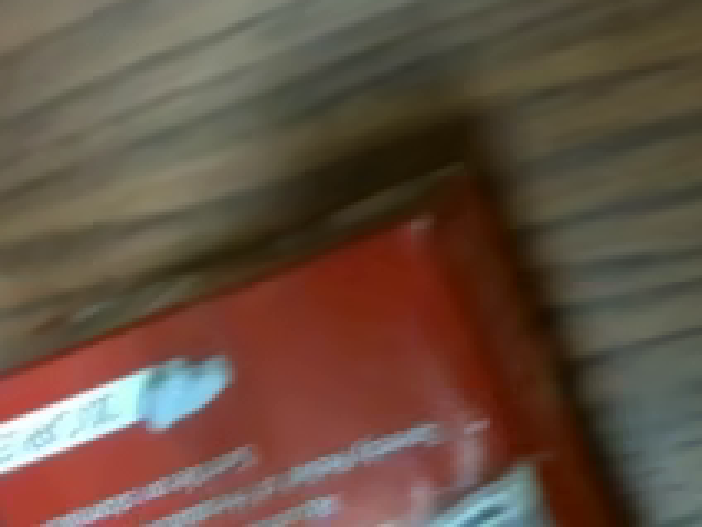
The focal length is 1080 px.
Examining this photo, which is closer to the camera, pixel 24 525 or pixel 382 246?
pixel 382 246

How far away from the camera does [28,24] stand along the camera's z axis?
0.156 m

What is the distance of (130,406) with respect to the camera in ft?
0.454

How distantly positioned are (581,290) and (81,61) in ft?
0.254

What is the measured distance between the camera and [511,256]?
15.2 cm

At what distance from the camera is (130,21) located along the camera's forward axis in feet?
0.501

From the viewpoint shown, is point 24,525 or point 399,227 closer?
point 399,227

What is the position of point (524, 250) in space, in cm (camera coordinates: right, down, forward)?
(2.5, -0.2, 15.2)

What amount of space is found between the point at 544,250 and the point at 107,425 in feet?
0.205

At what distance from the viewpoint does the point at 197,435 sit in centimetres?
13.8

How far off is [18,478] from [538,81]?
0.085m

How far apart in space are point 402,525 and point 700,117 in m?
0.067

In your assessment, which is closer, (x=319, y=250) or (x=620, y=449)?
(x=319, y=250)

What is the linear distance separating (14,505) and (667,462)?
91mm

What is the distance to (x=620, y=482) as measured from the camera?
161mm

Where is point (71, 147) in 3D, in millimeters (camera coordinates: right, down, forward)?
(-39, -17, 161)

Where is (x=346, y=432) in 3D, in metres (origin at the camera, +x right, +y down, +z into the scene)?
(0.000, 0.021, 0.134)

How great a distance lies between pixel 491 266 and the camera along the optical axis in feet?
0.472

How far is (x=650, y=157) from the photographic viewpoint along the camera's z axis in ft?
0.472

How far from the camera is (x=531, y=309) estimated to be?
0.506 feet

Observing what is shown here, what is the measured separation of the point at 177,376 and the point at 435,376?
32 millimetres
